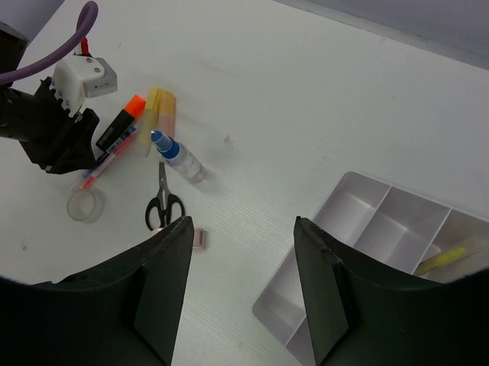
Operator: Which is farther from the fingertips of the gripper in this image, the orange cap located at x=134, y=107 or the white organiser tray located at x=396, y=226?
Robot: orange cap
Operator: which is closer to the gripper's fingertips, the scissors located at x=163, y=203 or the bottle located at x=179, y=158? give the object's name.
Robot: bottle
